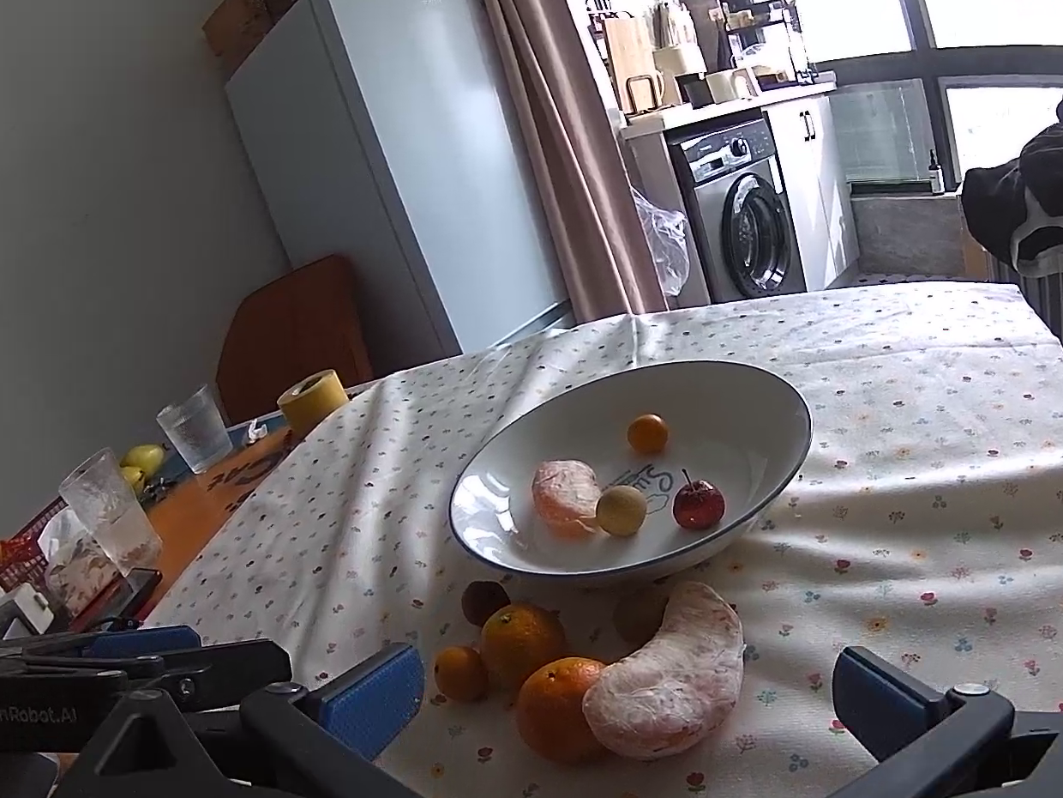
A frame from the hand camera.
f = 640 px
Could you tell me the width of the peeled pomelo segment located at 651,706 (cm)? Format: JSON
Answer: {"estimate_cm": 4.1}
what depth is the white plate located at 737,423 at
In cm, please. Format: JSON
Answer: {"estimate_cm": 37.5}
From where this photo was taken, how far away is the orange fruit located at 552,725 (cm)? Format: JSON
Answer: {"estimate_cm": 22.5}
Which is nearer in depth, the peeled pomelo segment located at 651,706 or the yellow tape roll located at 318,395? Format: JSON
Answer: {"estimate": "peeled pomelo segment"}
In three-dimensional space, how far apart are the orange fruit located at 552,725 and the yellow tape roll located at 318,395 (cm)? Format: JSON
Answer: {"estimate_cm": 57.5}
